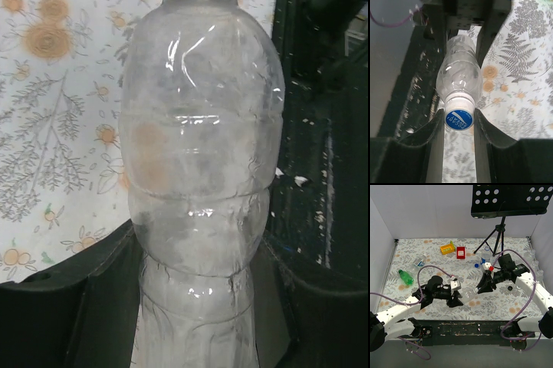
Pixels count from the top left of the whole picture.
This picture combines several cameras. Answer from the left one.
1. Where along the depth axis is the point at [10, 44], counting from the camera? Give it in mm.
About 303 mm.
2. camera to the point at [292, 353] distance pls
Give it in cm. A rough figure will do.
The camera is 7 cm from the point at [292, 353].
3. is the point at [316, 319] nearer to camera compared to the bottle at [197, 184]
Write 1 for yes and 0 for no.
1
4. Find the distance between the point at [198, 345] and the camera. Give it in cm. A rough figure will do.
Roughly 11 cm from the viewpoint.
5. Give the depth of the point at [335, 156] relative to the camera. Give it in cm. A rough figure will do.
The depth is 33 cm.
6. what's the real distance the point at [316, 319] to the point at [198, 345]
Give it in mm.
roughly 63 mm
